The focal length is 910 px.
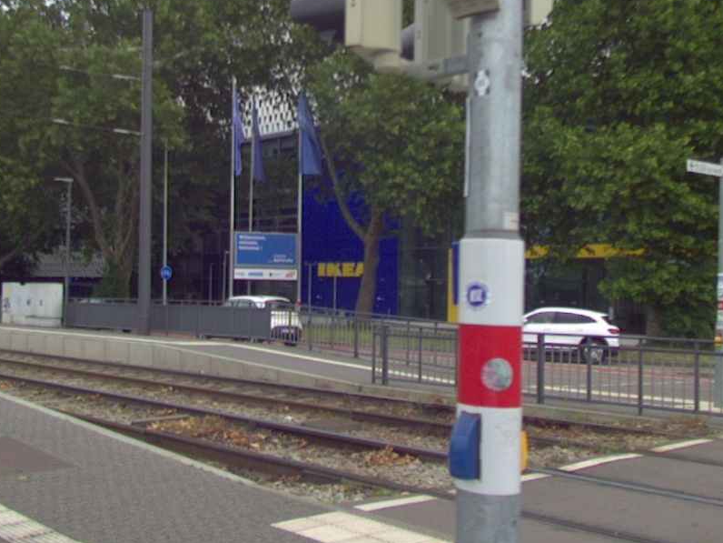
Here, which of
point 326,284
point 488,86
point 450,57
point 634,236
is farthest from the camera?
point 326,284

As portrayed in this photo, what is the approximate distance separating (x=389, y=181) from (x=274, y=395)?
23.0 meters

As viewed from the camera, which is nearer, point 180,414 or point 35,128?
point 180,414

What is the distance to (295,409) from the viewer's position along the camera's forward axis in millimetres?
12137

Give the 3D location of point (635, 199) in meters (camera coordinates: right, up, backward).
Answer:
(9.21, 2.38, -32.05)

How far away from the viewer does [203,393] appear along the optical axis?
15297 millimetres

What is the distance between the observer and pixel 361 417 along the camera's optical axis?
12230mm

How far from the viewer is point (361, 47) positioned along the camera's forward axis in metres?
2.91

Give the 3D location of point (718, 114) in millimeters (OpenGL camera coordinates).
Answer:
(11275, 4882, -30294)

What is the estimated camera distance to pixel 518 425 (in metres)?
11.4

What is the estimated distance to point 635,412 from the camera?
12.6 meters

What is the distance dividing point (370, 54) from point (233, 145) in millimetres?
38785

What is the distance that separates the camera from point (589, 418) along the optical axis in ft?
38.8

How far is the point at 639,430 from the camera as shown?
10.9m

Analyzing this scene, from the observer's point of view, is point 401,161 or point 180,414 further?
point 401,161

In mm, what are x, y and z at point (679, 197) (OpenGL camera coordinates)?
(10111, 2310, -30415)

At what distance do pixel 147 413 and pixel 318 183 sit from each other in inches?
1357

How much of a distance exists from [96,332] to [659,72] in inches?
812

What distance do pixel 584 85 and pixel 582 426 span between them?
24.2 metres

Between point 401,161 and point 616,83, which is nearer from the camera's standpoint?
point 616,83

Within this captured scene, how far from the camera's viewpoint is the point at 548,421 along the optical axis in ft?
37.2

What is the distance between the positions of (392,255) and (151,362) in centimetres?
4946

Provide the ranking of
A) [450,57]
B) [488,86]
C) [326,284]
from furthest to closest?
1. [326,284]
2. [488,86]
3. [450,57]
